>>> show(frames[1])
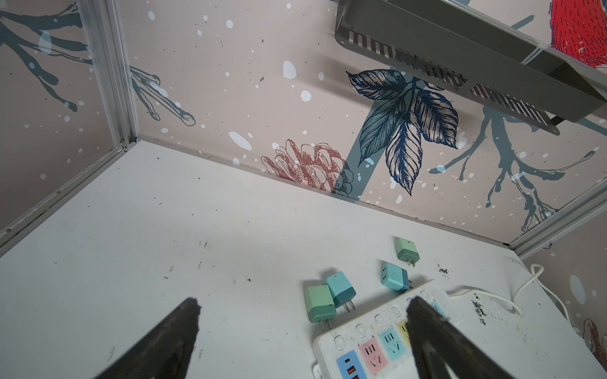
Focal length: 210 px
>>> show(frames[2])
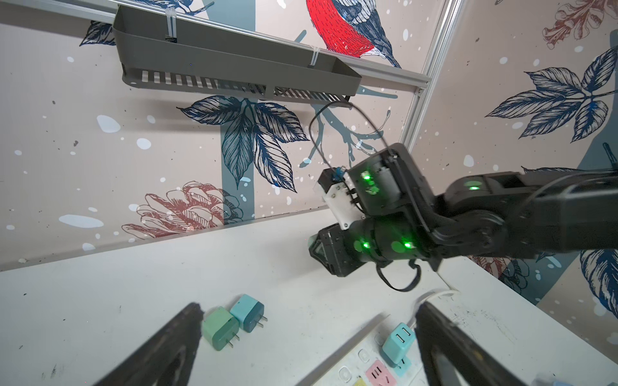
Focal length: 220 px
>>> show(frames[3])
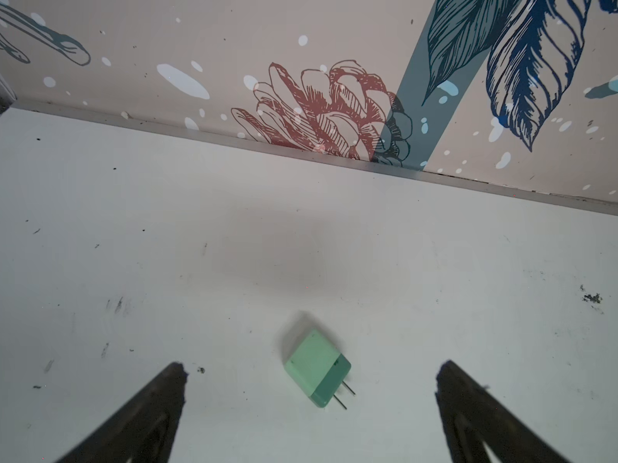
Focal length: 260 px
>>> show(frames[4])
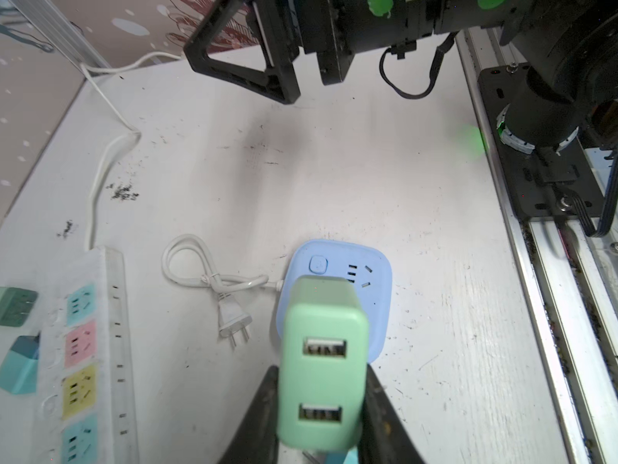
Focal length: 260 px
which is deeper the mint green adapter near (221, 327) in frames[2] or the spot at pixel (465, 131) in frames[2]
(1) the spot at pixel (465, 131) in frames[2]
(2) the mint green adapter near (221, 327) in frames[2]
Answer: (1)
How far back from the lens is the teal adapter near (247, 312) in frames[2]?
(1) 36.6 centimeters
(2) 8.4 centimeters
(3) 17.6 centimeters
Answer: (1)
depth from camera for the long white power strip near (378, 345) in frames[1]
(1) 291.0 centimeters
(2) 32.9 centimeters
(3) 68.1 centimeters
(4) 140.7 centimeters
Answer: (2)
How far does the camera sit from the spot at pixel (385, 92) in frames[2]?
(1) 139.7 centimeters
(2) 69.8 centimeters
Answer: (2)
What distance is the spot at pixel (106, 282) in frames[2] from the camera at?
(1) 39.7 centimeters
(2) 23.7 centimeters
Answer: (1)
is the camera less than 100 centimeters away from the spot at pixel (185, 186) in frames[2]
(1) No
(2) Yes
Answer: (2)
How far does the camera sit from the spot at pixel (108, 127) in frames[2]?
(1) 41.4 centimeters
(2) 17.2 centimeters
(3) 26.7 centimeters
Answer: (1)
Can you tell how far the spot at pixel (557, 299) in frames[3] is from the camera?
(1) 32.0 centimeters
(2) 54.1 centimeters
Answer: (1)
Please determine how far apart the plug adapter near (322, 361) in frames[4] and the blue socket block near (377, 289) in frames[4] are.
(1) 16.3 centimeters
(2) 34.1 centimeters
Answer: (1)
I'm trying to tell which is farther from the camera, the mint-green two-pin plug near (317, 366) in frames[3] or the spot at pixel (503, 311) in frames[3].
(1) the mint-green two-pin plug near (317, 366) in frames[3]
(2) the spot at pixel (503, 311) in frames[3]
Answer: (2)
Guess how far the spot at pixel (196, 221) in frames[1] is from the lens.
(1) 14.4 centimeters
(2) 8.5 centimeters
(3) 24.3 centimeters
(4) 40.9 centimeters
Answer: (4)
